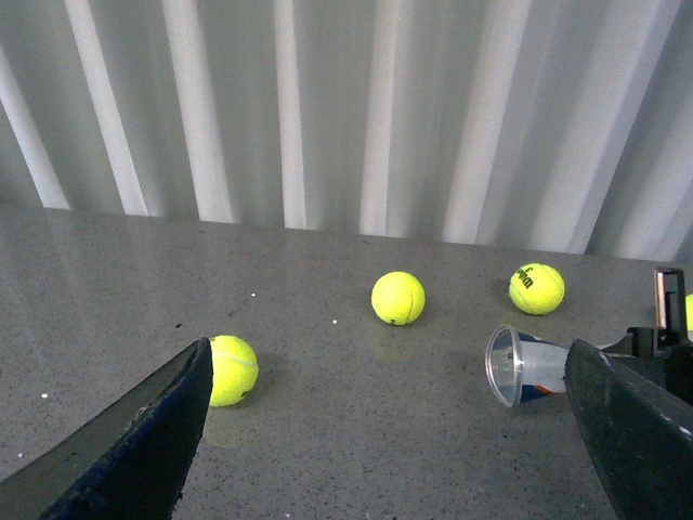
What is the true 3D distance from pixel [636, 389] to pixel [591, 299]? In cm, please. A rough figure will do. 63cm
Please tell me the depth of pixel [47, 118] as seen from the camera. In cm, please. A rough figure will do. 71cm
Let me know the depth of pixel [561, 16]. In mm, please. 584mm
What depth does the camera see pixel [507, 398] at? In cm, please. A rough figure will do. 42cm
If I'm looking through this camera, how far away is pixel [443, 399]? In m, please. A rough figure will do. 0.45m
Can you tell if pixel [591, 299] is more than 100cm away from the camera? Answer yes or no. no
